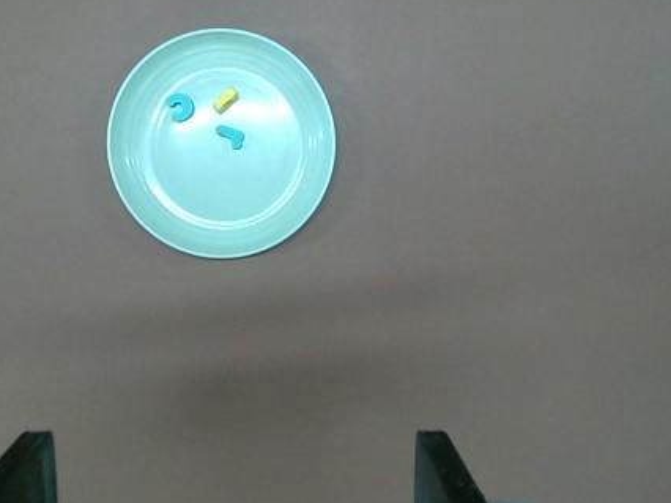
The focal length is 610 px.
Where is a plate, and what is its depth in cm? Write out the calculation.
Location: (224, 183)
Endpoints: (221, 29), (221, 257)
Size in the image = 257 − 29 = 228 px
Real size ≈ 19.9 cm
Depth = focal length × real size ÷ size in the image = 610 × 19.9 ÷ 228 = 53.2 cm
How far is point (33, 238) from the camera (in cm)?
55.5
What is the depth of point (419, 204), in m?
0.559
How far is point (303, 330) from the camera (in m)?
0.564
